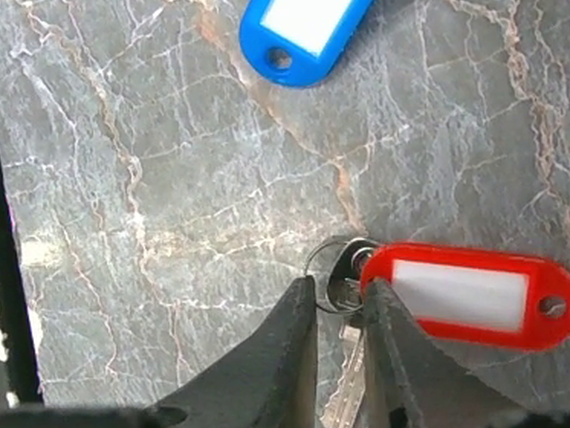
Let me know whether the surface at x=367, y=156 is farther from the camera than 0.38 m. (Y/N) N
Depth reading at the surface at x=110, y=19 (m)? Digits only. 0.164
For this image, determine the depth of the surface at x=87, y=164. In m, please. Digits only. 0.173
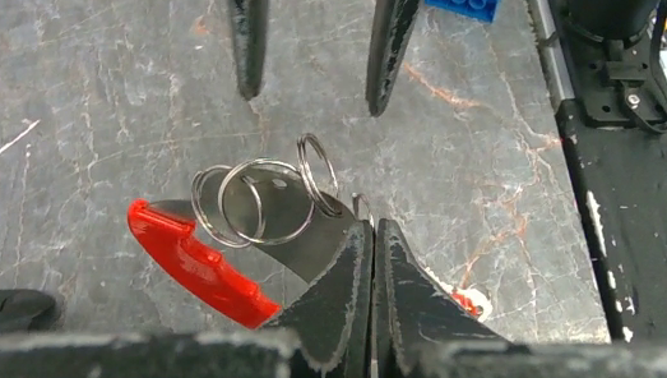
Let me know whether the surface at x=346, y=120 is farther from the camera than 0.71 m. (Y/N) N
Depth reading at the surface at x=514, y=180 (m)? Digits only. 0.365
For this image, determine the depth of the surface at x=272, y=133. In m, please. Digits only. 0.390
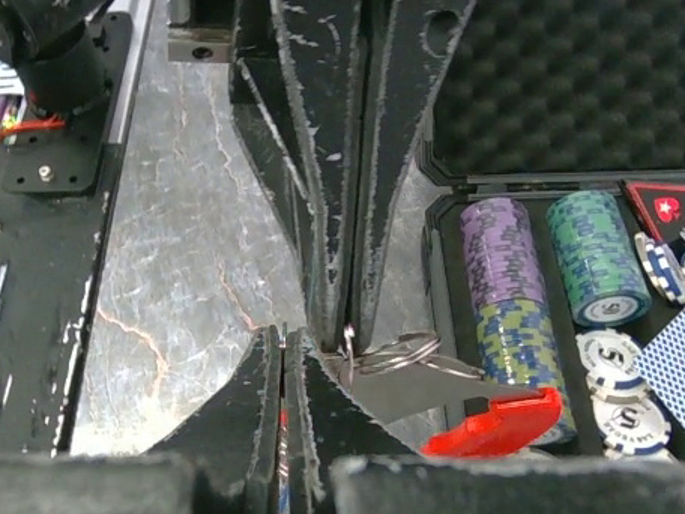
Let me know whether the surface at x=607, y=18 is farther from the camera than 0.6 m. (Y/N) N
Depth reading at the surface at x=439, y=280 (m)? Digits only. 0.376
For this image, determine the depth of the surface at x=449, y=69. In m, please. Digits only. 0.415
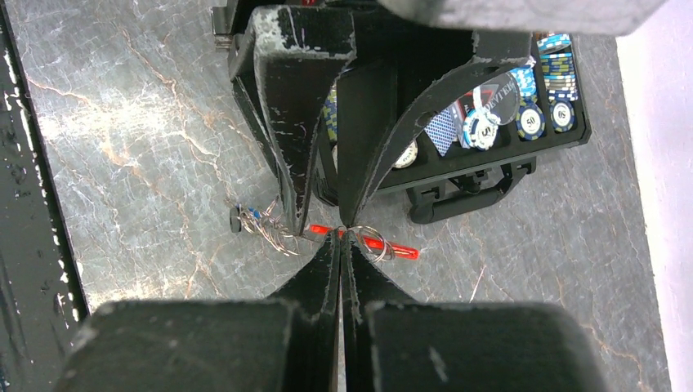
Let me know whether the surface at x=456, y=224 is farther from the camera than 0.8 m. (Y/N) N
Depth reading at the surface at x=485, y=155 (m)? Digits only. 0.365
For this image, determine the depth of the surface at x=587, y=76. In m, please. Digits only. 0.485
